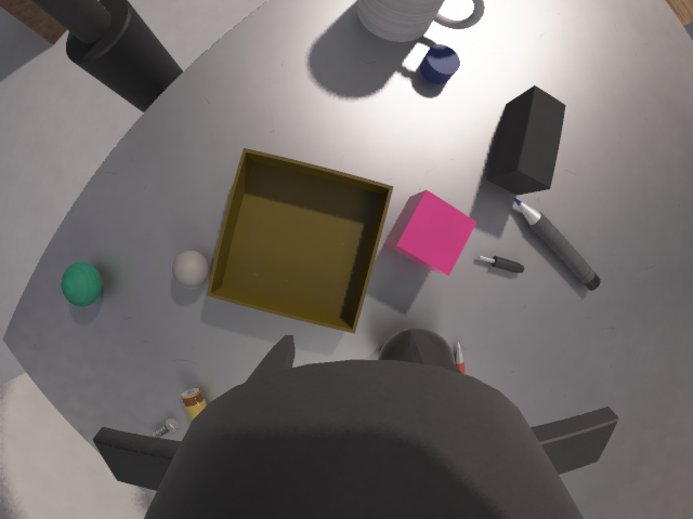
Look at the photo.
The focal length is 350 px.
Question: What's the lateral misalignment of the box at (527, 143) relative to the jaws? (in centimetres) Write numbers in words.
Answer: Fifteen centimetres right

Question: What's the planar correction from the current tool axis to the cylinder? (in centimetres) Write numbers in words.
Answer: Eight centimetres right / sixteen centimetres up

Question: Move the end effector until it points at the bolt — how far in each direction, sideways and vertical? (in centimetres) Write numbers in words.
Answer: Eighteen centimetres left / eighteen centimetres down

Question: Which is nearer the gripper: the block at (431, 233), or the tray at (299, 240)?
Answer: The block

Question: Align with the ball at (81, 283): left or right?
Answer: Left

Question: in the cam frame, jaws up or down toward the box at (527, 143)
Answer: Up

